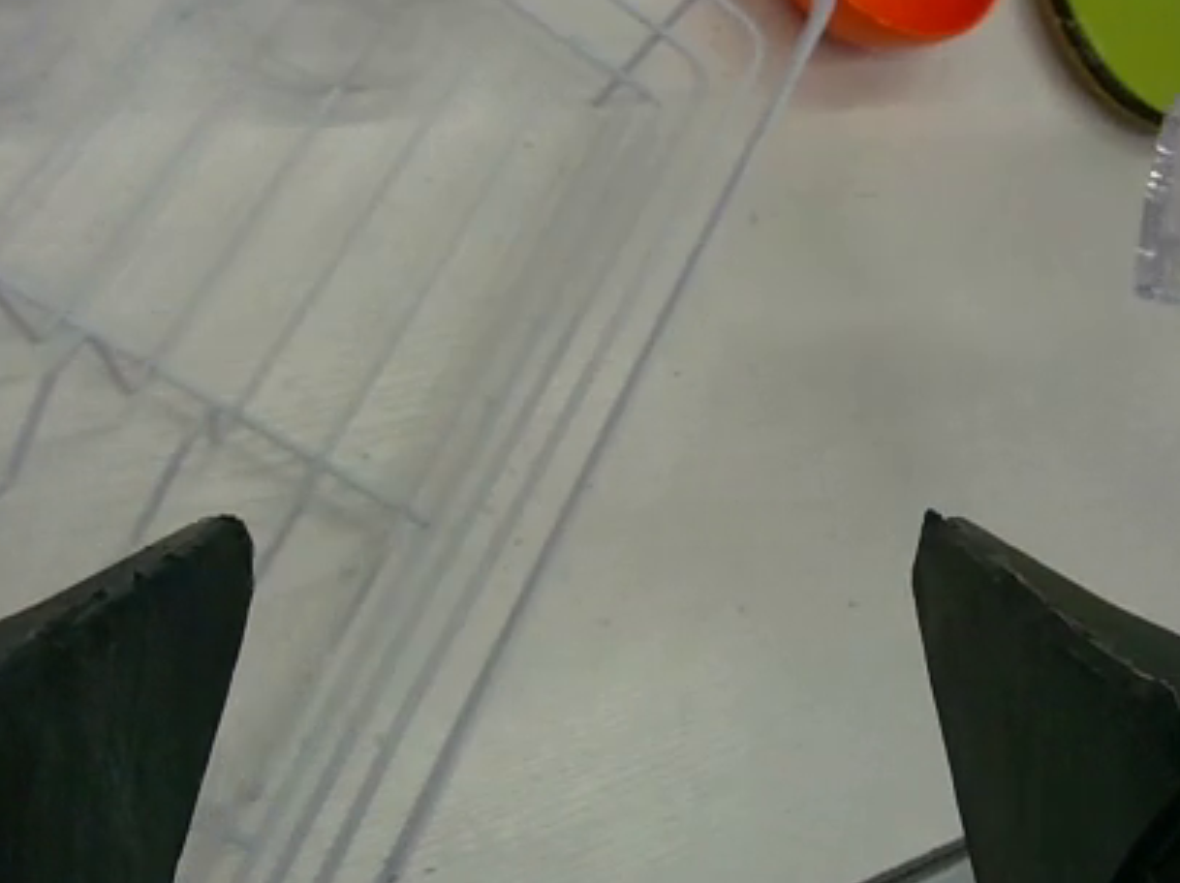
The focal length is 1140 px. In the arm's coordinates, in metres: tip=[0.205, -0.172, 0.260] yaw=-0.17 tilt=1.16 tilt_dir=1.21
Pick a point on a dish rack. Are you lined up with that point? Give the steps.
Dish rack: pixel (114, 306)
Going straight down, the gripper lands at: (289, 682)
Error right in the image ≈ -0.066 m
Error up in the image ≈ 0.118 m
Image right, in the arm's axes = (cos(yaw), sin(yaw)) = (cos(-0.17), sin(-0.17)) = (0.986, -0.169)
Image up, in the arm's axes = (-sin(yaw), cos(yaw)) = (0.169, 0.986)
Move = error right × image right + error up × image up = -0.066 × (0.986, -0.169) + 0.118 × (0.169, 0.986) = (-0.045, 0.128) m
New position = tip + move = (0.205, -0.172) + (-0.045, 0.128) = (0.160, -0.044) m
Length of the move = √((-0.045)² + 0.128²) = 0.136 m
Lined up (within 0.02 m)? 0.136 ≥ 0.02, so no
